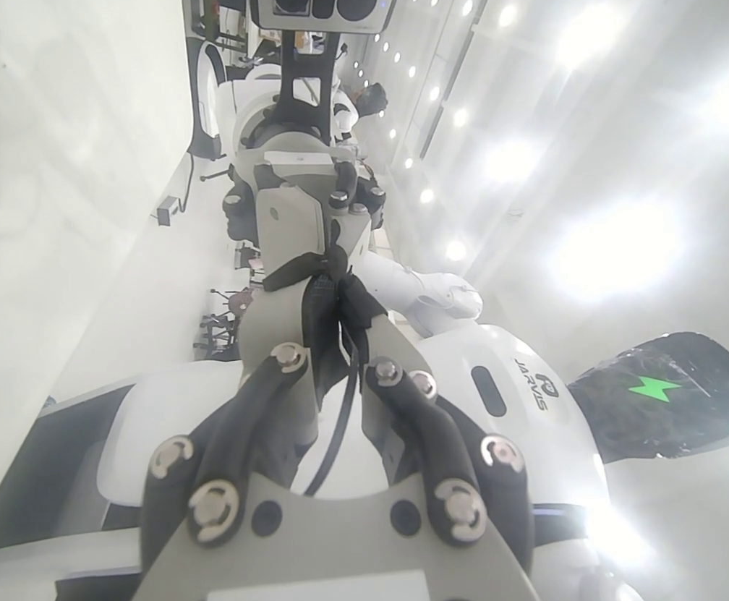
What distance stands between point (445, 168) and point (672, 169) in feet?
10.220

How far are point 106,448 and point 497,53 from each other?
6.172 m

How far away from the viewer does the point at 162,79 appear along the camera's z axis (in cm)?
44.4

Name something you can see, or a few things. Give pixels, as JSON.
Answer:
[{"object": "thin black zip tie", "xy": [346, 408]}]

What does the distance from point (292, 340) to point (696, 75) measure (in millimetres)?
4785

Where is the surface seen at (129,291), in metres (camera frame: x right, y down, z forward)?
(-1.462, -0.061, 1.907)

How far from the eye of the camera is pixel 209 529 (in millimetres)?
55

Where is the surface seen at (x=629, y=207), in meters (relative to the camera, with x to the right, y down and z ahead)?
(2.796, -1.003, 3.587)

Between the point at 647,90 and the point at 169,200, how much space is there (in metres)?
4.686

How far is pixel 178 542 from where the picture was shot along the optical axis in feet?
0.177

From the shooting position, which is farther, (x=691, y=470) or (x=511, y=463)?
(x=691, y=470)

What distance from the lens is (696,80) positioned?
122.40 inches

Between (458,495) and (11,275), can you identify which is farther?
(11,275)

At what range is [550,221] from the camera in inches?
169.56

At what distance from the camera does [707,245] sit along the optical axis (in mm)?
3096

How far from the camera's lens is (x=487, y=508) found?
0.068 meters

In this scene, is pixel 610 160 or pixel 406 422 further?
pixel 610 160

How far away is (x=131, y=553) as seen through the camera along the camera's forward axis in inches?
12.92
